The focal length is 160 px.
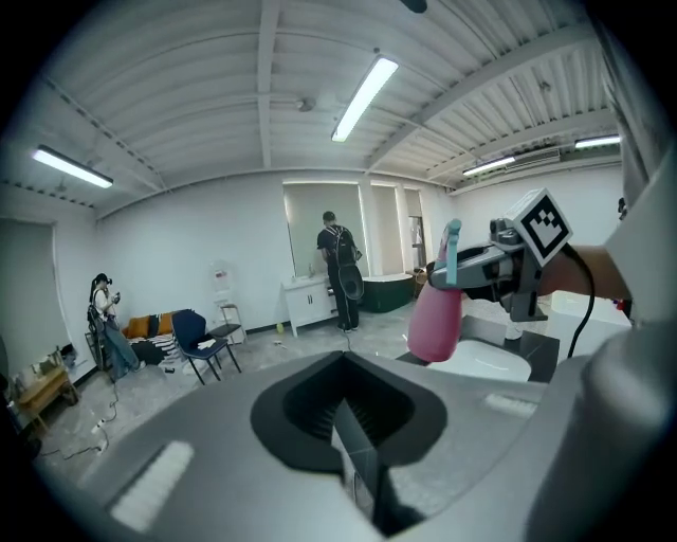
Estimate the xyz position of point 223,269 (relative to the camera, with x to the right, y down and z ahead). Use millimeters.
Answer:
(-1811, -44, 2171)

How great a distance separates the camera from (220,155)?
1.678 m

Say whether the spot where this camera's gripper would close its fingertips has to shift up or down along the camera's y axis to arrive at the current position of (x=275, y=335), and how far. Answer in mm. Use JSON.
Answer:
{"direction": "down", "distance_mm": 935}

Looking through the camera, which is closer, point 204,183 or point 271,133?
point 271,133

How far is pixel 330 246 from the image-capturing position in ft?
6.749

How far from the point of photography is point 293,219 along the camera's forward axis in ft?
8.577

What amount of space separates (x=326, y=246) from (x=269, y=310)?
145.7cm

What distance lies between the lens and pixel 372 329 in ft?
7.030

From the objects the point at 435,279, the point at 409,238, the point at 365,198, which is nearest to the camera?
the point at 435,279

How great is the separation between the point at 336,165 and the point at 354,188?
64.1 cm

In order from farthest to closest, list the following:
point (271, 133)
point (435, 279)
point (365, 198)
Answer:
point (365, 198)
point (271, 133)
point (435, 279)

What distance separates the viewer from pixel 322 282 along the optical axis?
232.0cm

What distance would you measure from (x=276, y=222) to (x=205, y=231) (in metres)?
1.157

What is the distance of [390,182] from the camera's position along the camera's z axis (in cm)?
315.6

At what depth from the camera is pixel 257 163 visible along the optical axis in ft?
6.746

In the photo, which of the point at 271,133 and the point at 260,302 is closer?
the point at 271,133

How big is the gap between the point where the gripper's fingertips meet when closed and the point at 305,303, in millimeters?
2227

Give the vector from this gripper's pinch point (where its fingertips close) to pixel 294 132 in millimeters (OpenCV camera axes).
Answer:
(-609, -1915, 1573)

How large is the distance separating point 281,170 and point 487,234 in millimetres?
5115

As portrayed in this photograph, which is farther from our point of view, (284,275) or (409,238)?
(409,238)

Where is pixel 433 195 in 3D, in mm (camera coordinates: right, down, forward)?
(2437, -2012, 3580)

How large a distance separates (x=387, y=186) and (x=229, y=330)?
394.6 cm

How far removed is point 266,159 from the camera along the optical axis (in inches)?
74.42

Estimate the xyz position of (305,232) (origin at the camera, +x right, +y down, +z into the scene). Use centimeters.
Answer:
(-60.4, -69.8, 270.4)

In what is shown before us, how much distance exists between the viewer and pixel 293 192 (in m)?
2.570

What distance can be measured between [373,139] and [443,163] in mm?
1833

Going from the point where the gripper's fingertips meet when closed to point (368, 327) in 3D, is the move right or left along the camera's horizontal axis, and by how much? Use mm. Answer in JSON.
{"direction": "right", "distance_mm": 408}
